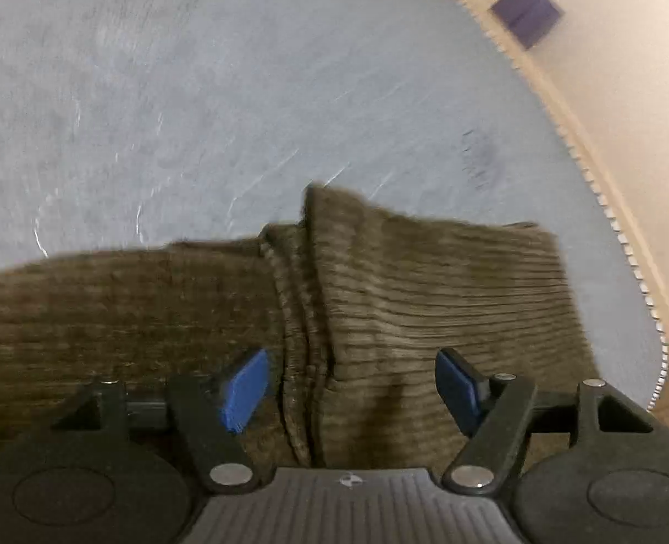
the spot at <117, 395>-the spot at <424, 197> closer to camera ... the spot at <117, 395>
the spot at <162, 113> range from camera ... 24.4 cm
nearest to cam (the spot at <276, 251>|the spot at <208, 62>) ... the spot at <276, 251>
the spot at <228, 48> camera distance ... 31.2 cm
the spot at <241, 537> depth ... 4.9 cm
